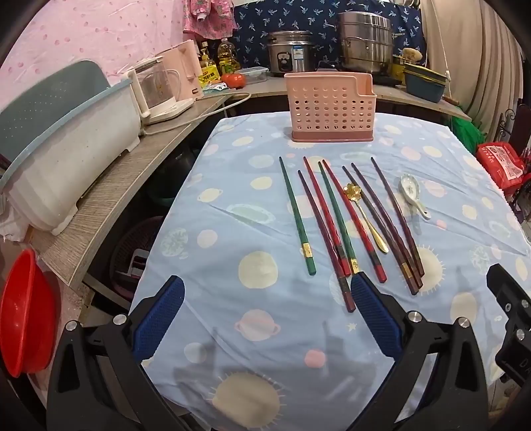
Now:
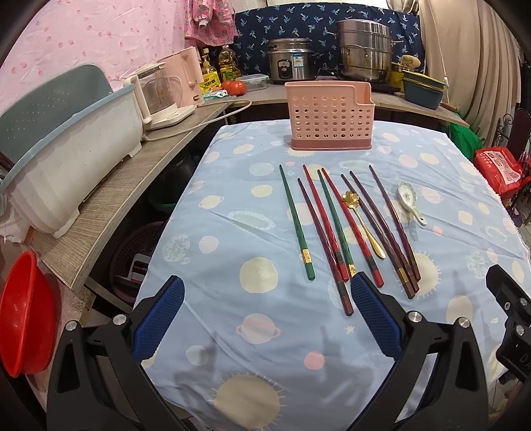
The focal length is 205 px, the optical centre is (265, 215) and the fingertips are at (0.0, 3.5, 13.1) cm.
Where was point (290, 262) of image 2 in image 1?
[291, 256]
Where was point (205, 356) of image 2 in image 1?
[204, 354]
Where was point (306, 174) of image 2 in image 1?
[307, 166]
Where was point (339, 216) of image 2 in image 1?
[341, 209]
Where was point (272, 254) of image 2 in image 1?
[272, 248]
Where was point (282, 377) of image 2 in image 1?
[282, 375]
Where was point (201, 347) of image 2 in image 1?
[200, 344]
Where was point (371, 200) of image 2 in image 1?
[373, 193]
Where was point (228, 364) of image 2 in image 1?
[226, 362]
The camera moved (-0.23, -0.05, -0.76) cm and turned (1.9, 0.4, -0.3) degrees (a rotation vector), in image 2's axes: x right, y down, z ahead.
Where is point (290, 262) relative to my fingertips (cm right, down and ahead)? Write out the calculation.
Match in image 1: (291, 256)
Lens distortion: small
Without the rotation = (291, 256) rotated by (-1.9, -0.4, 0.3) degrees = (289, 263)
Disparity in x = 289 - 290 = -1 px, too small to triangulate
Estimated depth ~ 23.9 cm
Right of the camera ~ 3.0 cm
Down from the camera ~ 5.7 cm
From the fingertips = (right, down, depth) - fingertips = (3.0, 5.7, 23.9) - (0.0, 3.5, 13.1) = (3.0, 2.2, 10.8) cm
Between the fingers? no
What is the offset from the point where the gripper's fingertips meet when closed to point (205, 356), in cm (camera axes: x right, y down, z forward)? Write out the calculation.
Match in image 1: (204, 354)
Lens distortion: too large to triangulate
Estimated depth ~ 16.8 cm
Right of the camera ~ -6.2 cm
Down from the camera ~ 14.7 cm
From the fingertips = (right, down, depth) - fingertips = (-6.2, 14.7, 16.8) - (0.0, 3.5, 13.1) = (-6.2, 11.2, 3.7) cm
Between the fingers? no
